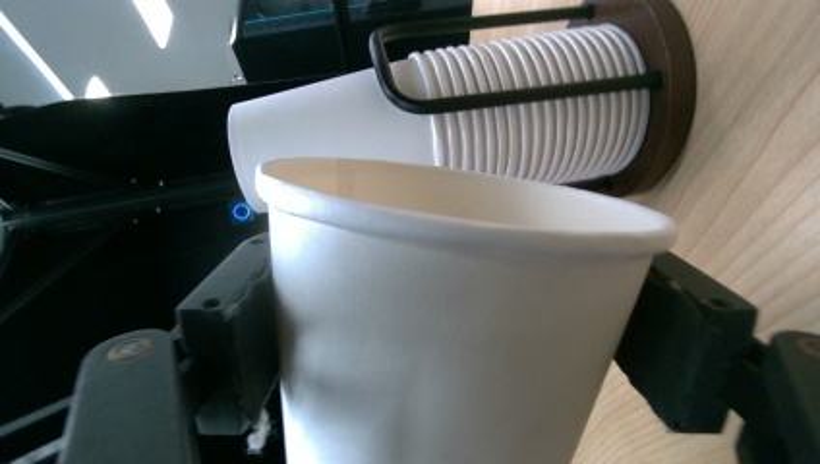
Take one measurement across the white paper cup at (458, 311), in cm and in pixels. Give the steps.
Actual size ≈ 5.8 cm
Edge pixels: (277, 311), (629, 311)
Apparent size = 629 - 277 = 352 px
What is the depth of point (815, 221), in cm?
13.6
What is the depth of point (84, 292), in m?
1.297
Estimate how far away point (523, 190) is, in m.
0.120
